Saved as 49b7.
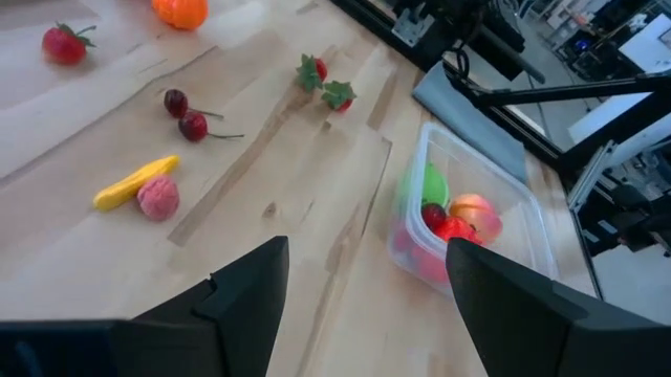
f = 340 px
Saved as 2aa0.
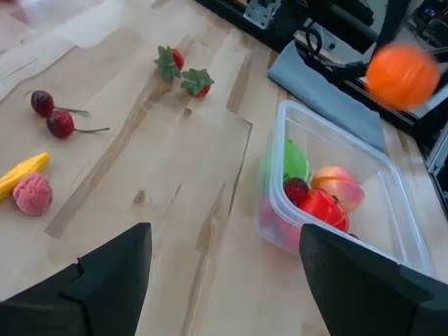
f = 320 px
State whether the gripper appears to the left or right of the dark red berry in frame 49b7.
right
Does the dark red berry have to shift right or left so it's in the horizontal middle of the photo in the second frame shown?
right
